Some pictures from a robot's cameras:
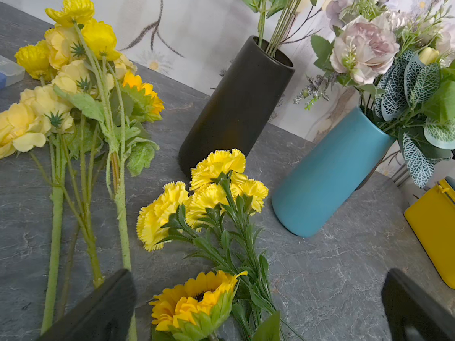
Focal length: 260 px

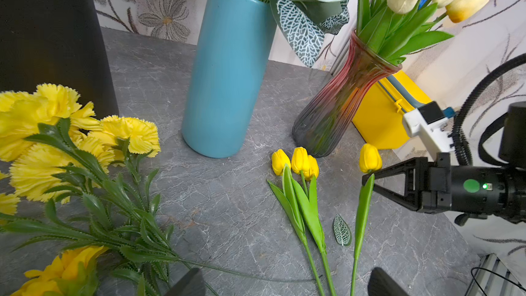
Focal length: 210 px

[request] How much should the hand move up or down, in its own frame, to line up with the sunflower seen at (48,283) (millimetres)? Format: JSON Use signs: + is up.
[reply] {"up_mm": -40}
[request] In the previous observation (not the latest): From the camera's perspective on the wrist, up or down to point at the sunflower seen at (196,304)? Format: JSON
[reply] {"estimate": "down"}
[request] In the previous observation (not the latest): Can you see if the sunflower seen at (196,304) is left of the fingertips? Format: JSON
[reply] {"estimate": true}
